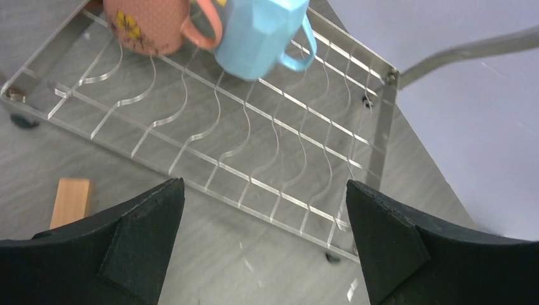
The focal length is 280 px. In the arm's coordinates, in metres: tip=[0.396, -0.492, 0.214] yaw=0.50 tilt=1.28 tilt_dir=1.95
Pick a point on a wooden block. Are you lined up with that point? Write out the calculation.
Wooden block: pixel (70, 200)
Where the gripper would land if lowered straight down: (203, 227)
Offset right in the picture ≈ -0.127 m
Offset up in the picture ≈ 0.014 m
Picture right, in the arm's axes = (cos(yaw), sin(yaw)) = (cos(0.50), sin(0.50)) = (0.878, 0.479)
Picture up, in the arm's axes = (-sin(yaw), cos(yaw)) = (-0.479, 0.878)
Move = offset right · picture right + offset up · picture up = -0.127 · (0.878, 0.479) + 0.014 · (-0.479, 0.878) = (-0.118, -0.049) m
New position = tip + move = (0.396, -0.492) + (-0.118, -0.049) = (0.278, -0.541) m
Length of the move = √((-0.118)² + (-0.049)²) = 0.128 m
Lined up (within 0.02 m)? 0.128 ≥ 0.02, so no
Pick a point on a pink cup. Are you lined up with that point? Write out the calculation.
Pink cup: pixel (149, 22)
Where the gripper would land if lowered straight down: (203, 227)
Offset right in the picture ≈ -0.084 m
Offset up in the picture ≈ 0.174 m
Picture right, in the arm's axes = (cos(yaw), sin(yaw)) = (cos(0.50), sin(0.50)) = (0.878, 0.479)
Picture up, in the arm's axes = (-sin(yaw), cos(yaw)) = (-0.479, 0.878)
Move = offset right · picture right + offset up · picture up = -0.084 · (0.878, 0.479) + 0.174 · (-0.479, 0.878) = (-0.157, 0.113) m
New position = tip + move = (0.396, -0.492) + (-0.157, 0.113) = (0.239, -0.379) m
Length of the move = √((-0.157)² + 0.113²) = 0.193 m
Lined up (within 0.02 m)? 0.193 ≥ 0.02, so no
